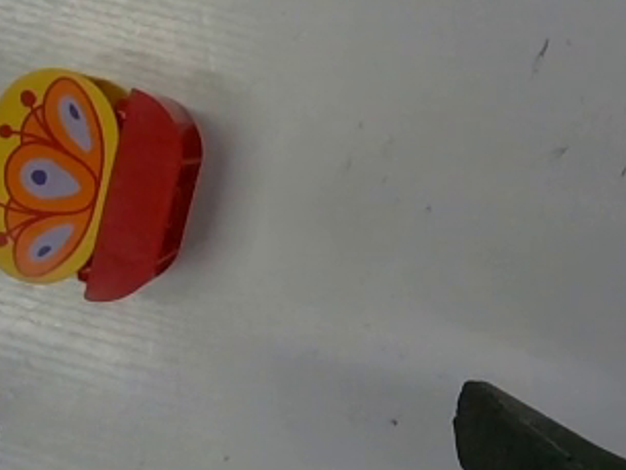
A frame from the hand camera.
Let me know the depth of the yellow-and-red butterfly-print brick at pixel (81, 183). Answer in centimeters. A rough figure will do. The camera is 23 centimeters from the yellow-and-red butterfly-print brick at pixel (81, 183).
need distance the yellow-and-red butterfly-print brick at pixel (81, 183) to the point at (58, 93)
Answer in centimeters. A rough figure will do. They're about 3 centimeters apart.
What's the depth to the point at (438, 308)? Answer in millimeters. About 263 millimeters from the camera.
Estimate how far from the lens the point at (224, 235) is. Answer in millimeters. It's 264 millimeters away.
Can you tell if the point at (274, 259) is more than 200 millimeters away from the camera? yes
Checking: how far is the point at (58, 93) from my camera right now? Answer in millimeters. Its depth is about 230 millimeters.
